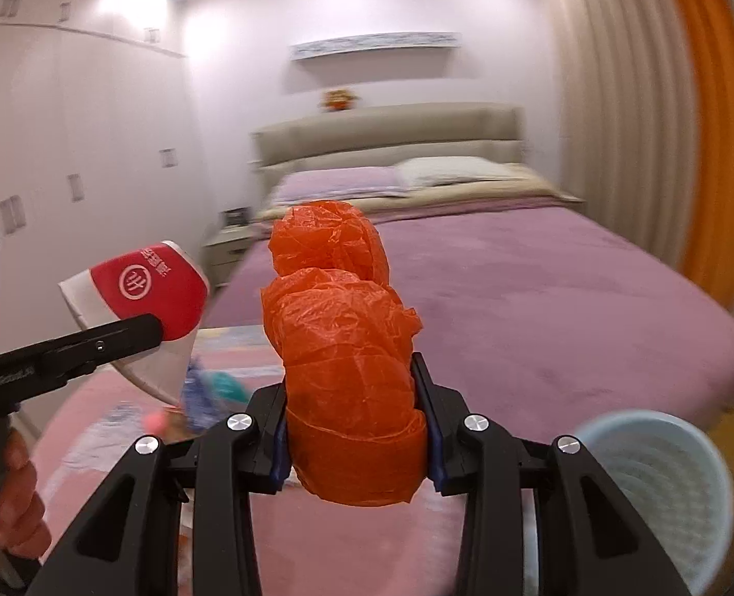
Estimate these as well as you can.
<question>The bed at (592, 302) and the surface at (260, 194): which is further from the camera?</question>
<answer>surface at (260, 194)</answer>
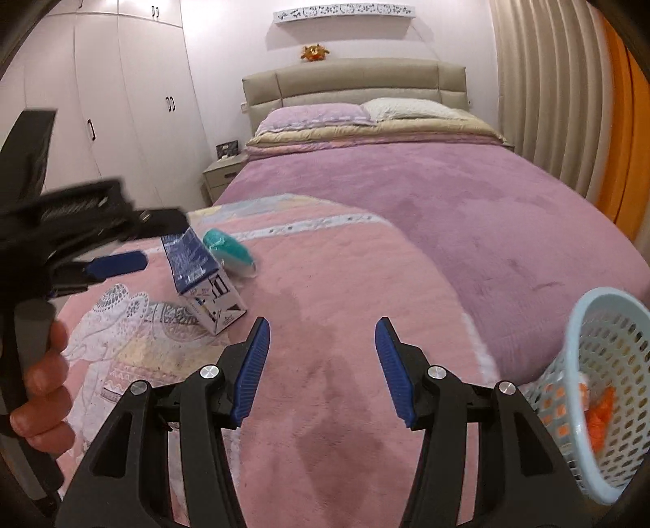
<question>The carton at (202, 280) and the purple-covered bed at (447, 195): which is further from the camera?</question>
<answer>purple-covered bed</answer>
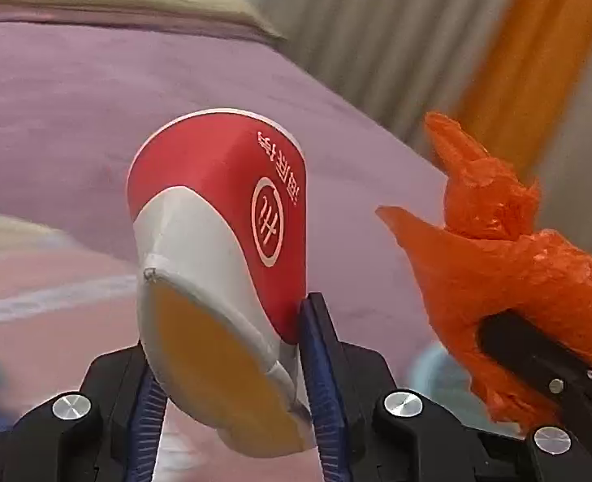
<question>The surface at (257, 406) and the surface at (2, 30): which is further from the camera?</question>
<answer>surface at (2, 30)</answer>
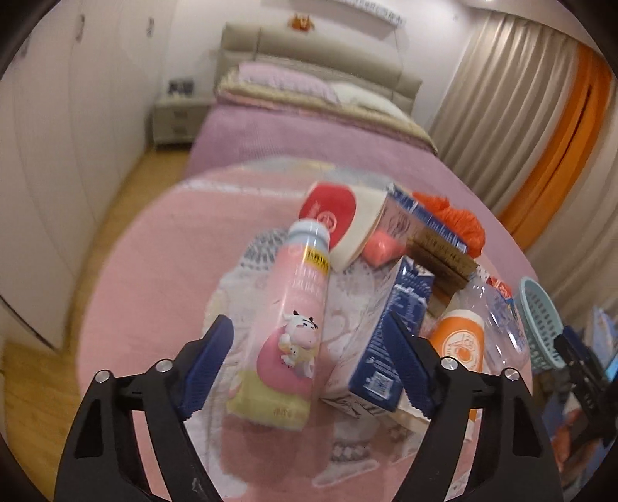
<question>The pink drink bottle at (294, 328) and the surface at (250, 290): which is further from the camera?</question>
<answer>surface at (250, 290)</answer>
